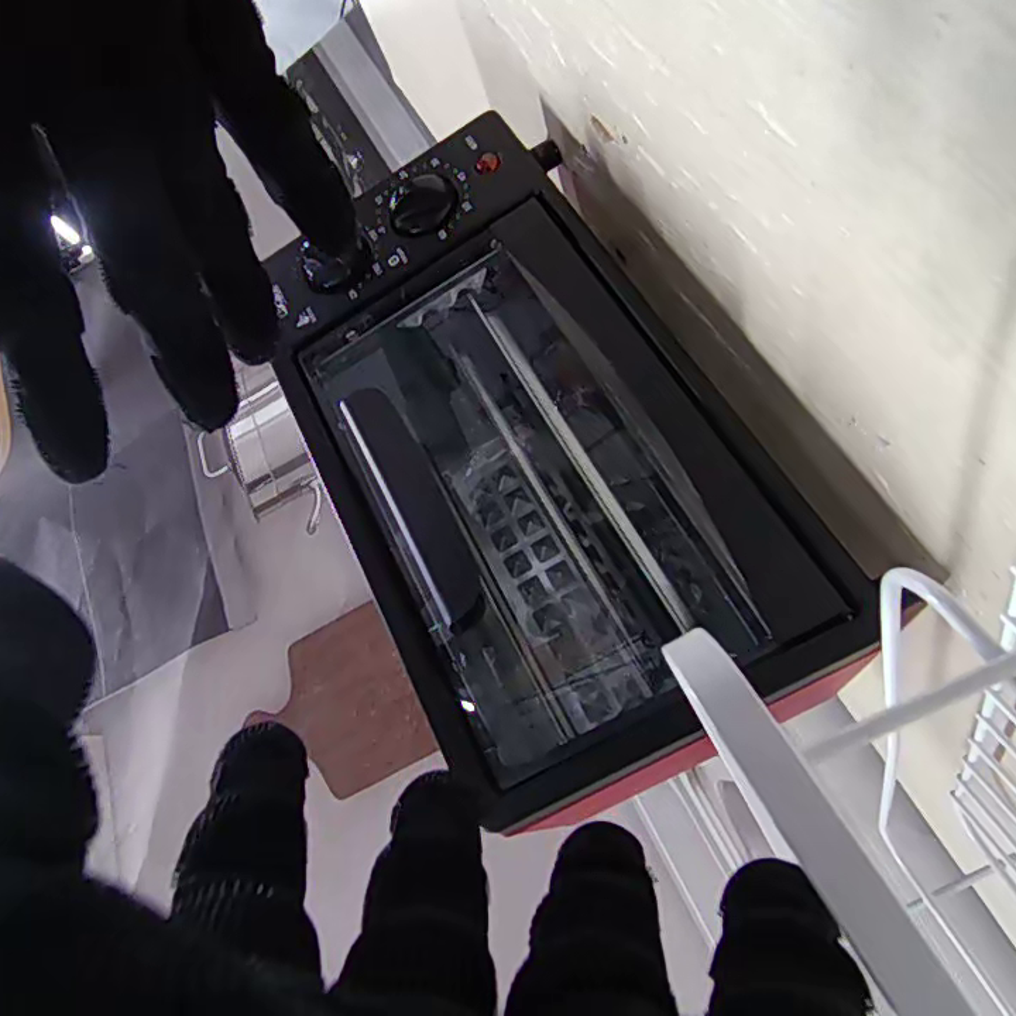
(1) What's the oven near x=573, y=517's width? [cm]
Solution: roughly 16.8 centimeters
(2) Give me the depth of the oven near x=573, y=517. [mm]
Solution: roughly 336 millimeters
